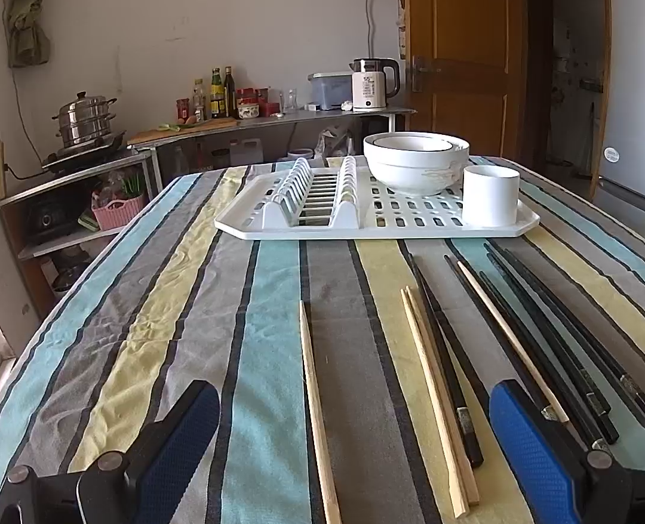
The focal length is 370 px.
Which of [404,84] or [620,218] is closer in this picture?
[620,218]

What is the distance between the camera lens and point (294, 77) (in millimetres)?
1701

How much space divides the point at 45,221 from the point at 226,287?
4.859 ft

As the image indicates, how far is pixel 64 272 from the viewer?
1380 millimetres

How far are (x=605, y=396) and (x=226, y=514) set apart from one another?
0.240 metres

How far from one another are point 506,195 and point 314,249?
8.79 inches

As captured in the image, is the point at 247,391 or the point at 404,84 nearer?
the point at 247,391

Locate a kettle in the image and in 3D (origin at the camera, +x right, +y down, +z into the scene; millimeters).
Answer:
(369, 85), at (185, -746, 1410)

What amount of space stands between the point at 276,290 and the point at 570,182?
146.31 inches

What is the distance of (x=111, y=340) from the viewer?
0.268m

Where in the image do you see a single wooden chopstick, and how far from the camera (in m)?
[319, 425], 0.187 m

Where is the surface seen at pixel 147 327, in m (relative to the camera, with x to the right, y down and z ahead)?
(-0.148, 0.053, 0.281)

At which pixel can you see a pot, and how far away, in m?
(83, 123), 1.202 m

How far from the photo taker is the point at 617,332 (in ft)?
0.754

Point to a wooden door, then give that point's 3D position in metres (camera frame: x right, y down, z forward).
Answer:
(459, 25), at (0.642, -1.189, 1.453)

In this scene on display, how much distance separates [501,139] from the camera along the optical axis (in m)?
1.836

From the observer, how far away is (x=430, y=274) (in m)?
0.328

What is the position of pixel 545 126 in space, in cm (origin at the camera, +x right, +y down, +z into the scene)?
(210.1, -134.4, 289.0)

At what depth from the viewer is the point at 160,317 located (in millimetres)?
293

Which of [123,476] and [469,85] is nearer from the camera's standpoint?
[123,476]

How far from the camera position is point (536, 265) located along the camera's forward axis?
1.088 ft
